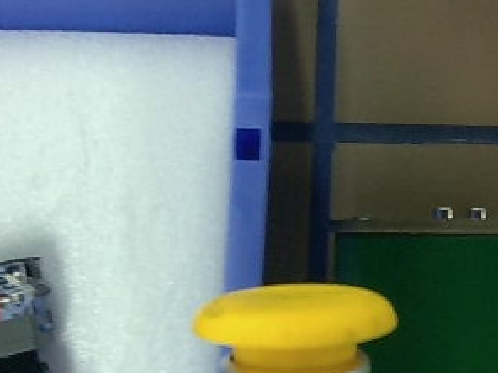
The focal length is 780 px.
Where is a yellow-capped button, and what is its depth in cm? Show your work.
Pixel: (291, 330)
Edges: (196, 330), (389, 330)
Span in pixels = 389 - 196 = 193 px
True span ≈ 3.7 cm
Distance = focal length · true span / span in pixels = 780 · 3.7 / 193 = 15.0 cm
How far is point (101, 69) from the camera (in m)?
0.347
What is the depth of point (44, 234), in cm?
34.8
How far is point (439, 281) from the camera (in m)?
0.305
